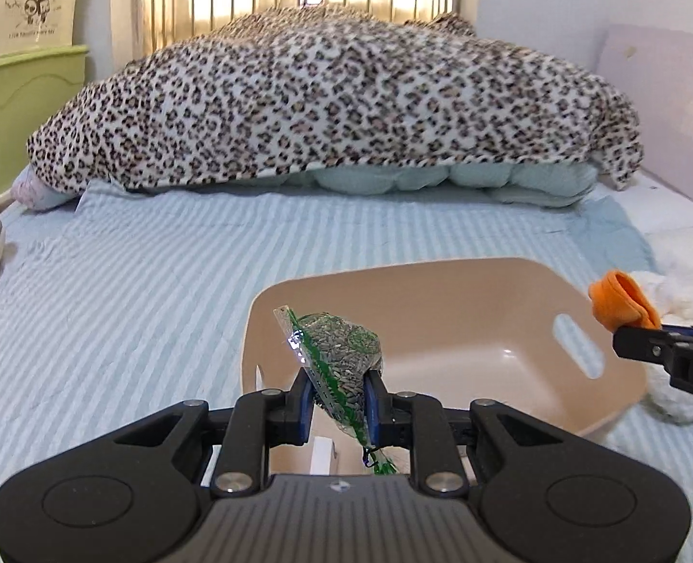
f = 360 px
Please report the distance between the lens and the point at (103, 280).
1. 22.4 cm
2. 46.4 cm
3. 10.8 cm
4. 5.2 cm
2
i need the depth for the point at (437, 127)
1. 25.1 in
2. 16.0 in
1
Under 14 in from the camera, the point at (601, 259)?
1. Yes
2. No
2
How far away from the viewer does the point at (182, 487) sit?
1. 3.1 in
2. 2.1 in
2
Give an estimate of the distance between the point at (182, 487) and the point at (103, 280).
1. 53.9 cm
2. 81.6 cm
1
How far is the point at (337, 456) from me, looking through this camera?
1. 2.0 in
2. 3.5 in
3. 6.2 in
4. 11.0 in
4
